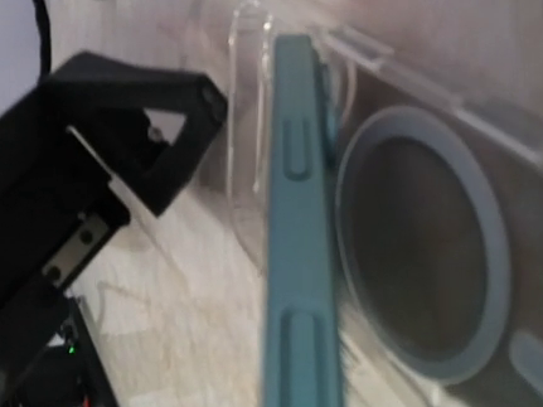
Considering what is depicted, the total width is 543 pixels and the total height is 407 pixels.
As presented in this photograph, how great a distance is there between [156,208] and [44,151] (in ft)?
0.153

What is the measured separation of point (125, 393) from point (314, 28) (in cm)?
37.6

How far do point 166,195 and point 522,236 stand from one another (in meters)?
0.153

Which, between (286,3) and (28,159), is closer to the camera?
(286,3)

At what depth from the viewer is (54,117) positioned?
0.757 feet

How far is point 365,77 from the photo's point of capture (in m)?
0.137

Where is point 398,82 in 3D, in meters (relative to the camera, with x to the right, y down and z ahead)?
(0.026, -0.024, 0.126)

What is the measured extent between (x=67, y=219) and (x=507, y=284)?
0.171 meters

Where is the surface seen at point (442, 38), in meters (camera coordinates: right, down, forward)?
(0.032, -0.031, 0.115)

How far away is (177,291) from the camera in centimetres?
29.7

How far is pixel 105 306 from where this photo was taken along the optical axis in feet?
1.608

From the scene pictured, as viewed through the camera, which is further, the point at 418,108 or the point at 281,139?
the point at 418,108

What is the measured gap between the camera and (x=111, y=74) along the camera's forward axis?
20.6 centimetres

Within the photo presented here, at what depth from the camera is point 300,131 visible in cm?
9.4

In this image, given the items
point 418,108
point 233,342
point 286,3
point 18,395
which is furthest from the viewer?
point 18,395

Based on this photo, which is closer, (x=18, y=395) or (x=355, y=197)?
(x=355, y=197)

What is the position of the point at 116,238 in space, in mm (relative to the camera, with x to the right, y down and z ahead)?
(-101, 23, 413)

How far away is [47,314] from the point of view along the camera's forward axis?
0.701 ft

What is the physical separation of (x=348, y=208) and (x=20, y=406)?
49.6 cm

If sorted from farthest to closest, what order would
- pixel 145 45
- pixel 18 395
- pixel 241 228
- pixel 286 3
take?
pixel 18 395 > pixel 145 45 > pixel 241 228 > pixel 286 3

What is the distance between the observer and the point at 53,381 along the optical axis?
0.559 metres

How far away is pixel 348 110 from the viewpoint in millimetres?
145

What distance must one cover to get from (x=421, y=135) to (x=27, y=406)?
533mm
